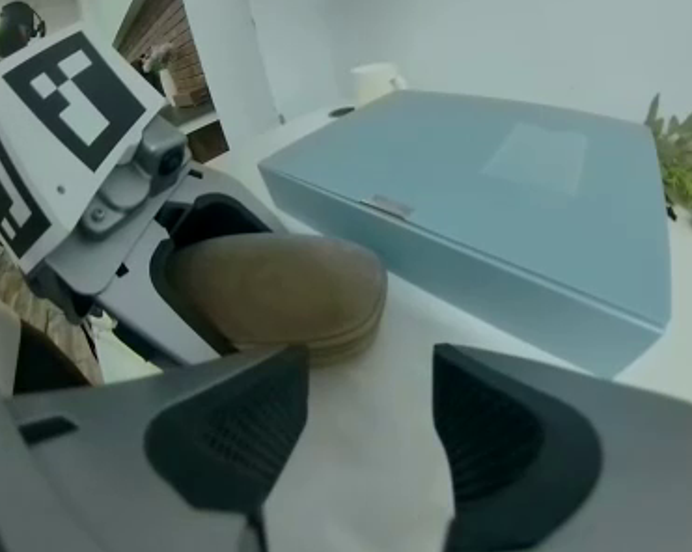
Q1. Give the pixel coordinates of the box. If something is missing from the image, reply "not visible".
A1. 508,200

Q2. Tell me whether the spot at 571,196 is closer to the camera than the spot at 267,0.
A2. Yes

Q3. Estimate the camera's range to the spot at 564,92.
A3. 0.328 meters

